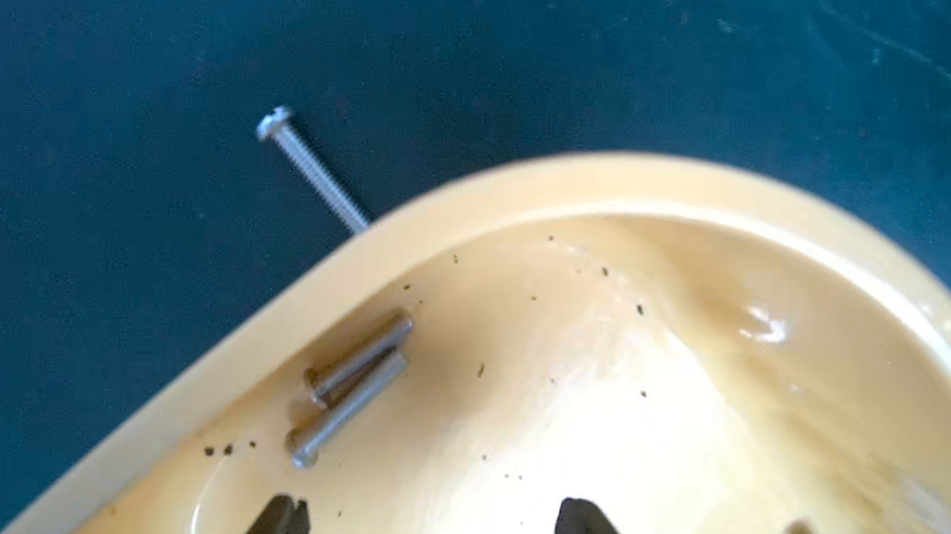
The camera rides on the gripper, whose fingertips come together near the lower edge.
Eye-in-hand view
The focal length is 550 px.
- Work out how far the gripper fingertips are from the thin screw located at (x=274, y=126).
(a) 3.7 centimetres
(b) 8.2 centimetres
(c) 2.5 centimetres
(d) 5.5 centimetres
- (b)
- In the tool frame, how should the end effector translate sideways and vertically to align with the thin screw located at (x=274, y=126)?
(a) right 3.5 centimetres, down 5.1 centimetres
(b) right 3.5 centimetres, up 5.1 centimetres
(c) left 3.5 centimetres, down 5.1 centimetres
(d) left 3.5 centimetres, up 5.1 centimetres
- (d)
